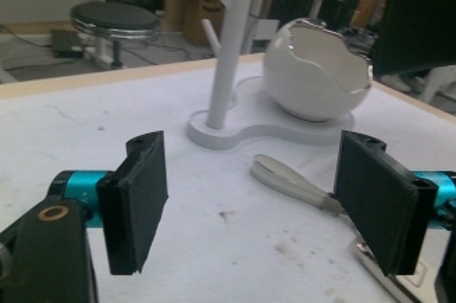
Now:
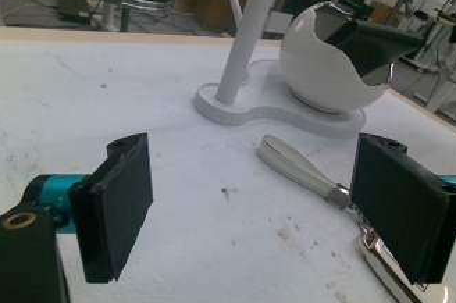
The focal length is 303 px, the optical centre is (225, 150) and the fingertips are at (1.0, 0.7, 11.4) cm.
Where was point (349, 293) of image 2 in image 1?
[348, 297]
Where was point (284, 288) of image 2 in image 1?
[285, 300]
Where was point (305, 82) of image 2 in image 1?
[289, 96]
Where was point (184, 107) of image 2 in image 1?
[177, 138]
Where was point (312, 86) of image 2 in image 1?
[296, 100]
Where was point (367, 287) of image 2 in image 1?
[365, 289]
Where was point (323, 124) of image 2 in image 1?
[311, 134]
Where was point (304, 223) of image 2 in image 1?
[301, 235]
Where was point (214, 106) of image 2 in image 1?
[205, 133]
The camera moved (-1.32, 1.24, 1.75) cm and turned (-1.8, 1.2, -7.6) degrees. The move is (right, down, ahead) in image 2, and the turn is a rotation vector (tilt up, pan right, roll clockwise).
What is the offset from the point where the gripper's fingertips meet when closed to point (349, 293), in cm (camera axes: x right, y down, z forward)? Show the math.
In image 1: (348, 297)
Lens distortion: small
With the camera's turn undone = (348, 297) rotated by (1.8, -1.2, 7.6) degrees = (320, 299)
Disparity in x = 320 - 349 = -29 px
Pixels from centre = 320 - 225 = 95 px
Depth = (focal length * move right - pixels from centre * move ahead) / disparity = (303 * (-1.32) - 95 * 1.75) / (-29) = (-399.96 - 166.25) / (-29) = -566.21 / (-29) = 19.5 cm
Right of the camera ≈ 8.1 cm
Down from the camera ≈ 9.4 cm
From the fingertips = (right, down, depth) - fingertips = (8.1, 9.4, 19.5) - (1.0, 0.7, 11.4) = (7.1, 8.7, 8.1) cm
If I closed now, would that point be between the fingertips? no
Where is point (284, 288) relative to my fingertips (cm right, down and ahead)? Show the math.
In image 1: (285, 300)
Lens distortion: small
With the camera's turn undone = (285, 300) rotated by (1.8, -1.2, 7.6) degrees = (258, 294)
Disparity in x = 258 - 284 = -26 px
Pixels from centre = 258 - 225 = 33 px
Depth = (focal length * move right - pixels from centre * move ahead) / disparity = (303 * (-1.32) - 33 * 1.75) / (-26) = (-399.96 - 57.75) / (-26) = -457.71 / (-26) = 17.6 cm
Right of the camera = (x - centre x) * depth / focal length = (284 - 225) * 17.6 / 303 = 3.4 cm
Down from the camera = (y - centre y) * depth / focal length = (288 - 150) * 17.6 / 303 = 8.0 cm
From the fingertips = (right, down, depth) - fingertips = (3.4, 8.0, 17.6) - (1.0, 0.7, 11.4) = (2.4, 7.3, 6.2) cm
If I closed now, would that point be between the fingertips? no
